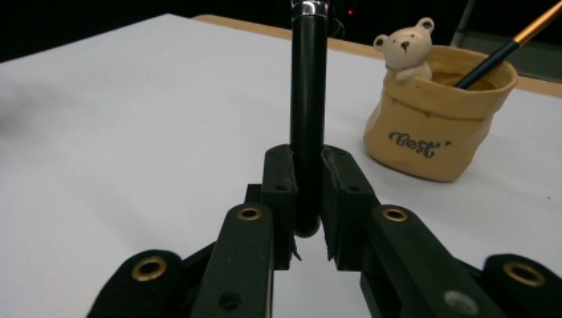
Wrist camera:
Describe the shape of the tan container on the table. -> It is shaped like a rounded sack with an open top.
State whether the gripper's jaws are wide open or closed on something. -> The gripper is closed on a black rod-like object.
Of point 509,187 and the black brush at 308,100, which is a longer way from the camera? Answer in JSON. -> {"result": "point 509,187"}
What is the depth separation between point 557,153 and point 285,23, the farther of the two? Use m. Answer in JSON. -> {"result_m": 1.185}
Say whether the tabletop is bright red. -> No, it's white or light grey.
